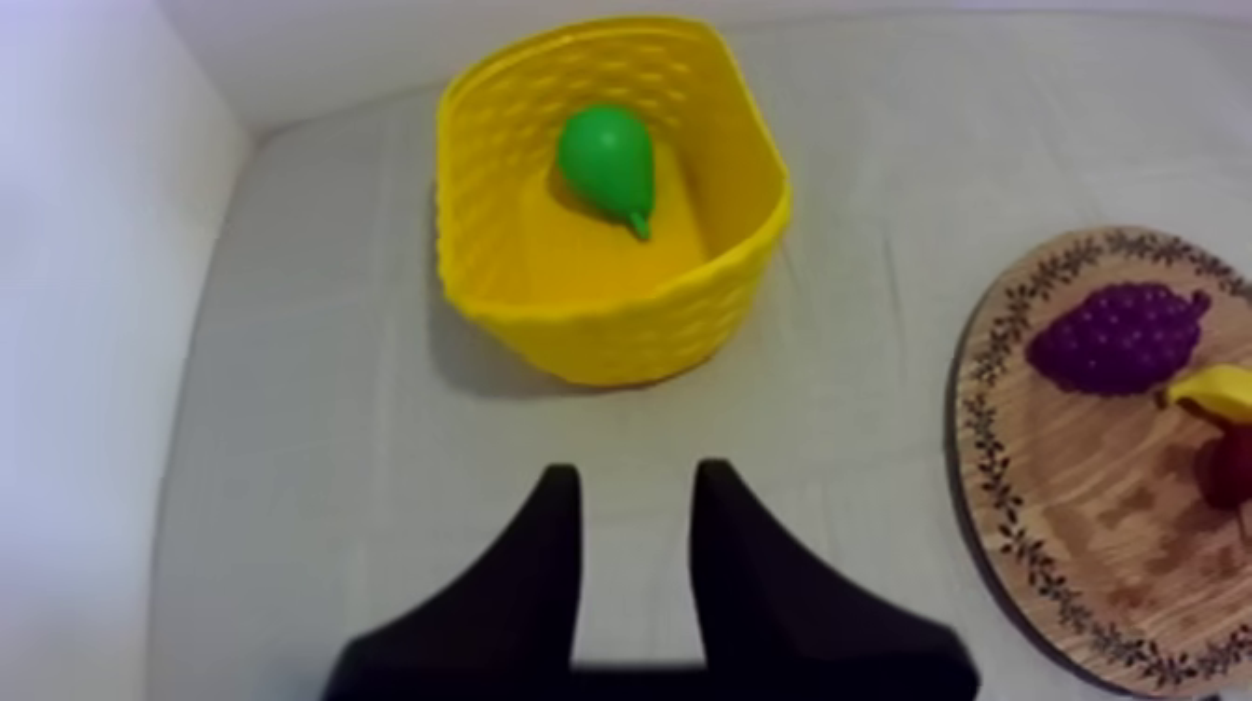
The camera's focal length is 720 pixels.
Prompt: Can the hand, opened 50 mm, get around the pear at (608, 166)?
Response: Nope.

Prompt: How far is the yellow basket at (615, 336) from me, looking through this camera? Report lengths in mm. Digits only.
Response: 377

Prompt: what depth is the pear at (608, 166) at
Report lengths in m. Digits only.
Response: 0.47

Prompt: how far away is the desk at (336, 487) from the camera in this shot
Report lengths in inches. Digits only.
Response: 18

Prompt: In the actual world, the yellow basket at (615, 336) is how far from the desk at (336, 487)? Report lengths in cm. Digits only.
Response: 23

